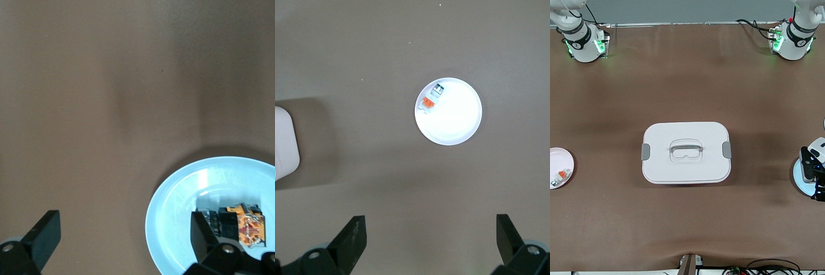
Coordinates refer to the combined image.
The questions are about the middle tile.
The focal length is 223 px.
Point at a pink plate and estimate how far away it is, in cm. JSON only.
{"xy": [454, 122], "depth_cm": 62.7}
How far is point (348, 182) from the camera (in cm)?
65.6
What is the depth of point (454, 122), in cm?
62.7
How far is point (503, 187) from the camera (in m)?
0.650
